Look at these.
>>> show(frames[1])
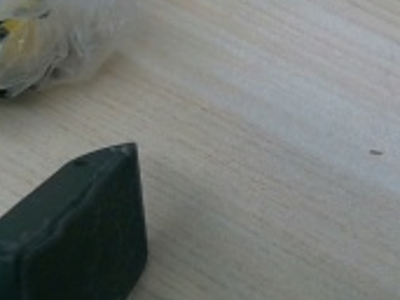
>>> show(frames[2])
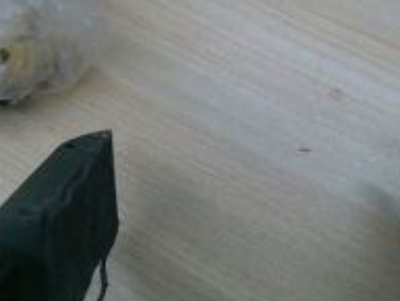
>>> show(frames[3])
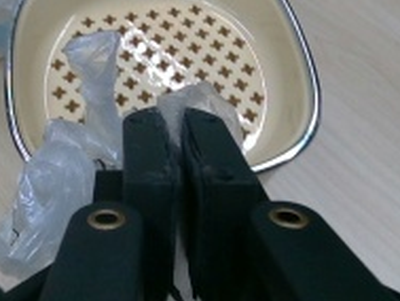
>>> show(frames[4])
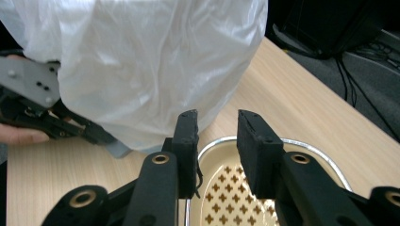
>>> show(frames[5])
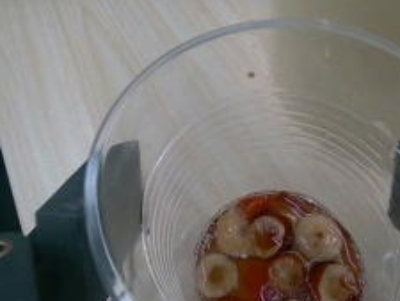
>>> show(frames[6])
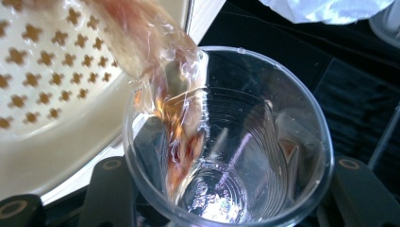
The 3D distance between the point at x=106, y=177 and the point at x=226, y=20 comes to 162.0 cm.
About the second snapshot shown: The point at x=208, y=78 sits 12.9 cm from the camera.
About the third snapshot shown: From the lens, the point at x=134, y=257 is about 6.5 cm away.
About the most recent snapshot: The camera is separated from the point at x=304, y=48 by 124.3 cm.
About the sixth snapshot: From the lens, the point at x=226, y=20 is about 150.4 cm away.
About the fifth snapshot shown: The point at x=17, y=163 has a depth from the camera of 19.2 cm.
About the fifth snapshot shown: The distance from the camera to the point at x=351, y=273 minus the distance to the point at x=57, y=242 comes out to 2.3 cm.
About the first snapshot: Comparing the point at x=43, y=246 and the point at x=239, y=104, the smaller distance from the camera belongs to the point at x=43, y=246.
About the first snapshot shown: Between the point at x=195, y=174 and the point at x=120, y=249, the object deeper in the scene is the point at x=195, y=174.
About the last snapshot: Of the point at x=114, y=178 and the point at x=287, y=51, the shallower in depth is the point at x=114, y=178.
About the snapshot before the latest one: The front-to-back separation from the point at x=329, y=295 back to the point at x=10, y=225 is 15.9 cm.
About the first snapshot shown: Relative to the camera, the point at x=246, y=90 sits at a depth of 11.8 cm.
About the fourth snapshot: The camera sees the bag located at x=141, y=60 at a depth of 16.1 cm.
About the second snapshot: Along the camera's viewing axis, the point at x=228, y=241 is 11.0 cm out.
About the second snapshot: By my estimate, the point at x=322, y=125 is 11.9 cm from the camera.
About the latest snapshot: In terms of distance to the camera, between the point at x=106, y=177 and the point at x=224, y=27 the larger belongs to the point at x=224, y=27.
